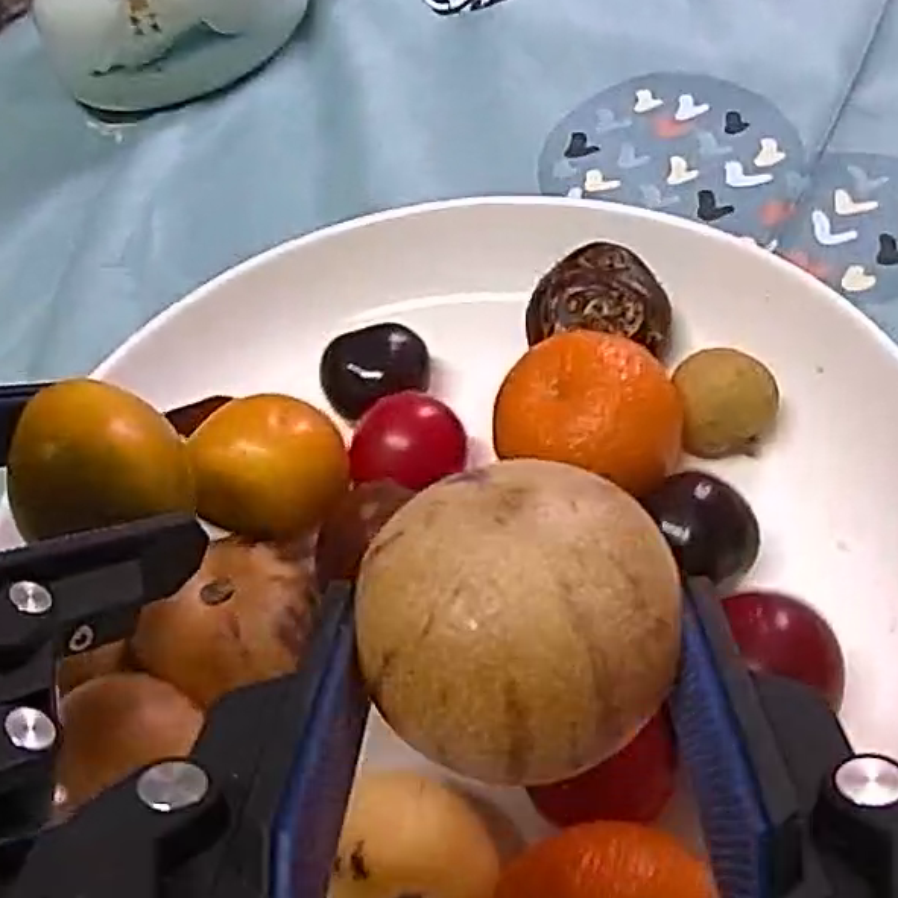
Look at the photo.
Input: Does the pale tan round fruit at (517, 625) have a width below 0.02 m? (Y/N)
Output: N
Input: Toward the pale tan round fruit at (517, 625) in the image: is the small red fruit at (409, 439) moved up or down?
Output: down
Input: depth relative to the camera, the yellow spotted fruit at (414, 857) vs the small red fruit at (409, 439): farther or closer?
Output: closer
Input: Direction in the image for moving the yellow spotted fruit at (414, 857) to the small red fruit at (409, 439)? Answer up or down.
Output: up
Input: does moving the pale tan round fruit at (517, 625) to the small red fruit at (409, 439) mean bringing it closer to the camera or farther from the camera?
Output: farther
